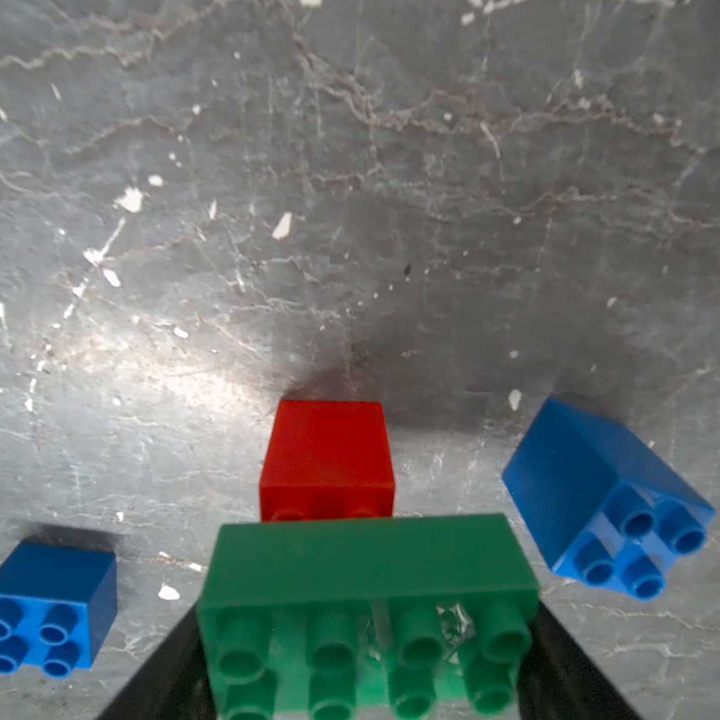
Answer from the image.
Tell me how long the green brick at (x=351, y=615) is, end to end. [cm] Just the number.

6.0

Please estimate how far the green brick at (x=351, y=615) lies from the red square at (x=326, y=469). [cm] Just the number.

3.4

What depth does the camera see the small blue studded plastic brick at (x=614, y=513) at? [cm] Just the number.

10.4

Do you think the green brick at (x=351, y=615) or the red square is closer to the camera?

green brick

